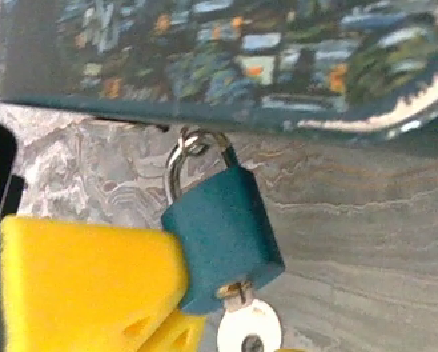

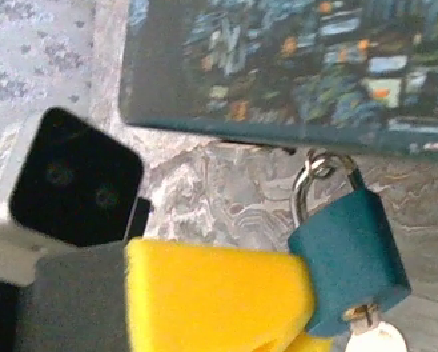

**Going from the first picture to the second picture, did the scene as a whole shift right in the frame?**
Yes.

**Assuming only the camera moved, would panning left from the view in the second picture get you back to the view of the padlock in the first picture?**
No.

